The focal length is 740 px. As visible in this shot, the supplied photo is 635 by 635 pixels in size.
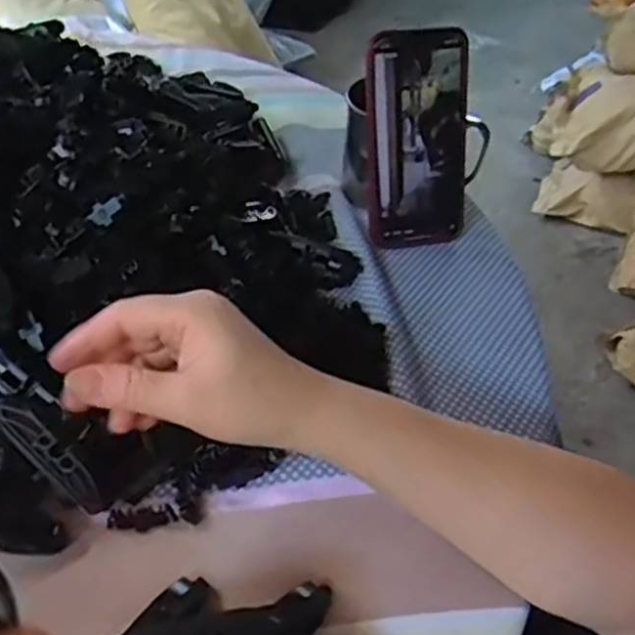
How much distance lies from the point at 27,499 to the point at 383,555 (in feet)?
0.609

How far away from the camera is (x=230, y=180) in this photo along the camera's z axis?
1.803 ft

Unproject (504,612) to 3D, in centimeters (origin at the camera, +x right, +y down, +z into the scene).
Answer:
(9.1, 14.3, 36.0)

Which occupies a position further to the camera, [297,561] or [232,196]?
[232,196]

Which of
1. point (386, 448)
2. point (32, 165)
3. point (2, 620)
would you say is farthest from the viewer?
point (32, 165)

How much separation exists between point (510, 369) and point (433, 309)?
7.0cm

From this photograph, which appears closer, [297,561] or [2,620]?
[2,620]

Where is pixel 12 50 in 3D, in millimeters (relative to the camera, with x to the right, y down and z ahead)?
(-230, -201, 546)

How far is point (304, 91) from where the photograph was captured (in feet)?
2.676

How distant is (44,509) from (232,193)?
26.2 centimetres

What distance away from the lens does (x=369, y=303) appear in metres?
0.528

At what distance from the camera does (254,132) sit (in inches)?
27.02

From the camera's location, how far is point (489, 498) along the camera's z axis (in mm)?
347

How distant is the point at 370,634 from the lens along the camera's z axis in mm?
342

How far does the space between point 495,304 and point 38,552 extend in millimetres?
349

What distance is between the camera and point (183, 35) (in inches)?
90.50

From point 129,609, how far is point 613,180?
6.824ft

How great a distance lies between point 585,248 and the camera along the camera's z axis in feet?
7.166

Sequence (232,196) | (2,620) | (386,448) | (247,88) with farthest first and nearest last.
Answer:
(247,88) > (232,196) > (386,448) > (2,620)

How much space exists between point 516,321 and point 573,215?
1860 millimetres

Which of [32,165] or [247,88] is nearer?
[32,165]

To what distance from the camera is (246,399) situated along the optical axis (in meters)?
0.317

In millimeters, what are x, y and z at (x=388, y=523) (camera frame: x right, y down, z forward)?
(36, 106, 381)
